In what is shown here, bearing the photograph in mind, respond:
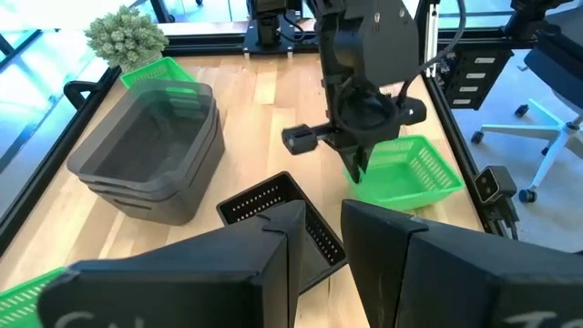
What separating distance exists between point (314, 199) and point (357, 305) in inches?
6.76

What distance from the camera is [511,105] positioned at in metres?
1.79

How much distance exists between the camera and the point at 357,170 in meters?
0.42

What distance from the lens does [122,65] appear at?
650mm

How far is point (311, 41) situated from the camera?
0.76 metres

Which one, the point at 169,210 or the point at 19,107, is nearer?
the point at 169,210

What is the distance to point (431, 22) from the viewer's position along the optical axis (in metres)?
0.67

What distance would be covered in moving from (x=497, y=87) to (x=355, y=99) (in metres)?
2.04

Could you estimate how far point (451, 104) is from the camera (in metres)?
0.86

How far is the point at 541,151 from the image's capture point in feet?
5.03

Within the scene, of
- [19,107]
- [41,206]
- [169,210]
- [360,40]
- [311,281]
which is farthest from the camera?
[19,107]

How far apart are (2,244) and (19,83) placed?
2648 millimetres

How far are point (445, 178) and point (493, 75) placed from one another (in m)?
0.53

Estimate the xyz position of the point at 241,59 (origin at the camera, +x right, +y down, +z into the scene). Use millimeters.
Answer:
(-135, -278, 760)

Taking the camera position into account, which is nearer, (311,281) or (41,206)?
(311,281)

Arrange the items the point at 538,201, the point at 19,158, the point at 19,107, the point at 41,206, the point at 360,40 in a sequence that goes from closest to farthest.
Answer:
1. the point at 360,40
2. the point at 41,206
3. the point at 538,201
4. the point at 19,158
5. the point at 19,107

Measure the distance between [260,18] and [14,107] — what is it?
2415mm

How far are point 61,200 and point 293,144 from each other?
1.396 ft

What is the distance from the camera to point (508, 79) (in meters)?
1.95

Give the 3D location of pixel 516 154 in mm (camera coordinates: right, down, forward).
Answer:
(1169, -68, 1530)

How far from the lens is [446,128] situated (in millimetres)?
578

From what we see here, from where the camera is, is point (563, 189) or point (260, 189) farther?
point (563, 189)

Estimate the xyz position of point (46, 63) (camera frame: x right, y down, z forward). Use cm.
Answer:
(-210.0, -88.4, 247.7)
